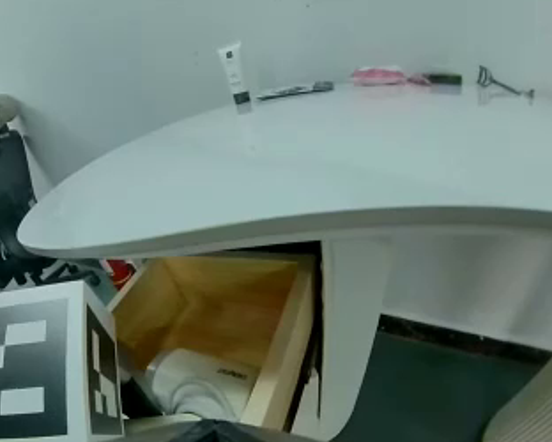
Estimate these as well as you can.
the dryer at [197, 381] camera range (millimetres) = 192
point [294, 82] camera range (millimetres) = 591
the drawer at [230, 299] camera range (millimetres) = 347
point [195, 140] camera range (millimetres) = 294
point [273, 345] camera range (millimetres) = 195
